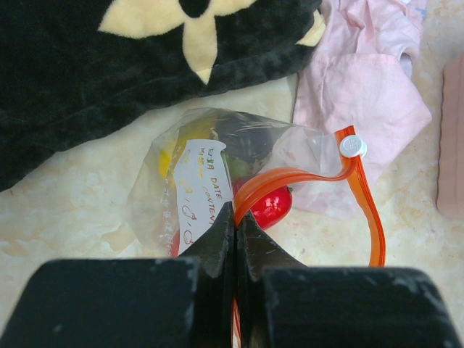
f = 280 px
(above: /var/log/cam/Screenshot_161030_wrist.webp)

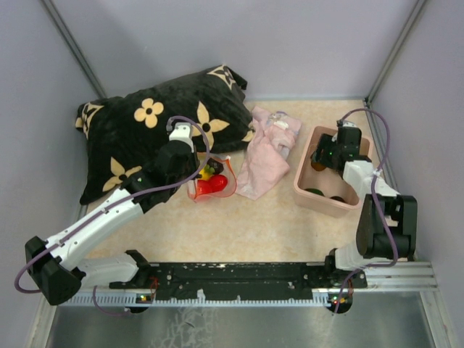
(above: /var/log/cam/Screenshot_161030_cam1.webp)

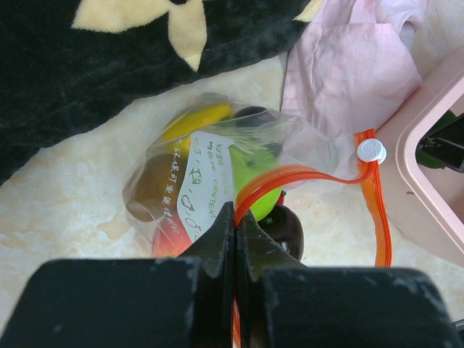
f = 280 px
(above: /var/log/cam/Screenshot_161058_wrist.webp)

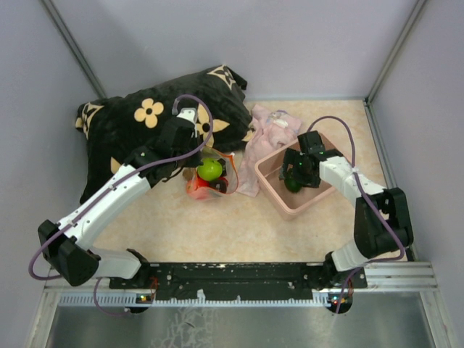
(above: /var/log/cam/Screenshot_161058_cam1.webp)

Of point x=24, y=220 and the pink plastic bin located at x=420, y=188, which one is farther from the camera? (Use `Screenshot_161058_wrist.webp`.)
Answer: point x=24, y=220
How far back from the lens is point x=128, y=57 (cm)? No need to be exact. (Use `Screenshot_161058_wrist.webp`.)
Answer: 25 centimetres
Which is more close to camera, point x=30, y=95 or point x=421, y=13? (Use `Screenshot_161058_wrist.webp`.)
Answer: point x=30, y=95
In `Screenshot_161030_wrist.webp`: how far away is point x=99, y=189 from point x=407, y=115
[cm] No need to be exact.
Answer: 39 centimetres
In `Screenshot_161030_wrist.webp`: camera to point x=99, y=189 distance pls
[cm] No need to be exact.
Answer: 34 centimetres
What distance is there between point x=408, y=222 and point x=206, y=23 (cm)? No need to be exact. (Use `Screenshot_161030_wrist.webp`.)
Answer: 36 centimetres
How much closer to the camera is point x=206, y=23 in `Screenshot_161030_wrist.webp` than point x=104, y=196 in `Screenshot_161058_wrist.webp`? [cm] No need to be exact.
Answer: 8 centimetres
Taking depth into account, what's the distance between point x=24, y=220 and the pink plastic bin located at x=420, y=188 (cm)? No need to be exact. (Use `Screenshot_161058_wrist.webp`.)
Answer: 42 centimetres
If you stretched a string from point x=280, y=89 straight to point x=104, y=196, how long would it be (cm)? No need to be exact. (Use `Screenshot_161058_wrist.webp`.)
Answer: 26 centimetres
